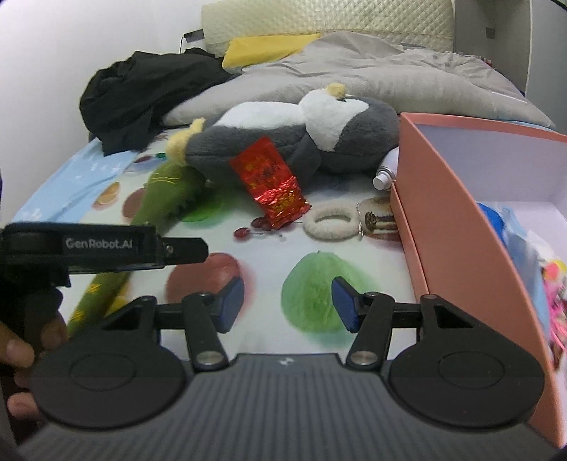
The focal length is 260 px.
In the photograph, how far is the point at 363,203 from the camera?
326mm

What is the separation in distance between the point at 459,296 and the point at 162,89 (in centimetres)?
76.8

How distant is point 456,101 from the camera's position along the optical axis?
1.603ft

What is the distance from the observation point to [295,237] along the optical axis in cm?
29.4

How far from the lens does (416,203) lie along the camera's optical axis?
0.22 metres

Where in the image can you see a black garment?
(141,92)

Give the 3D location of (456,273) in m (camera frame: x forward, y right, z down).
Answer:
(0.136, 0.104, 0.034)

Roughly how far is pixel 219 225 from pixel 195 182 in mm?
74

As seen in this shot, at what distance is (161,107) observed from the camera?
0.60 metres

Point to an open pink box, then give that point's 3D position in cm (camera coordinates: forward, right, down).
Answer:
[443, 212], at (15.9, 10.7, -0.4)

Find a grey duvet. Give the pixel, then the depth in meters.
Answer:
(354,74), 0.539 meters

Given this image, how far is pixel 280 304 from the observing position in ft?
0.74

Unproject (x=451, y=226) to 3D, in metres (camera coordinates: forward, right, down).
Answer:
(0.146, 0.105, 0.005)

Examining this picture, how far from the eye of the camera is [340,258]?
10.27 inches

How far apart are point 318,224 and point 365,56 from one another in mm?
881

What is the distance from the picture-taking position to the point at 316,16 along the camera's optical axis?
1.39 metres

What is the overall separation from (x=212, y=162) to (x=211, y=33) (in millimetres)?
1871

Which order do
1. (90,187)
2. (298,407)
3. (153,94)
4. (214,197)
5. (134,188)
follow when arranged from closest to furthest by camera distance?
(298,407) < (214,197) < (134,188) < (90,187) < (153,94)

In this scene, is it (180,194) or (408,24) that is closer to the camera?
(180,194)

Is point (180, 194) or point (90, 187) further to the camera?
point (90, 187)
